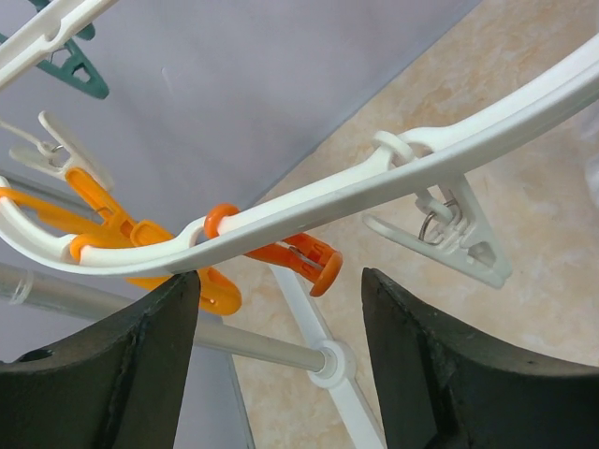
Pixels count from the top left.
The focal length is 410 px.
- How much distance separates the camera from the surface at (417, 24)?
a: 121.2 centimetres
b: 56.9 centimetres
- b
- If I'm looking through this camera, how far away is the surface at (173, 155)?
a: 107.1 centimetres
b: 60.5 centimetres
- b
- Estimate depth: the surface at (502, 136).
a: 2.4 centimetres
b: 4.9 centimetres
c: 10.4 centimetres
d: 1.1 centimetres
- c
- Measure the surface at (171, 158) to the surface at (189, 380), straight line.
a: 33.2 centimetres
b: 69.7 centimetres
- a
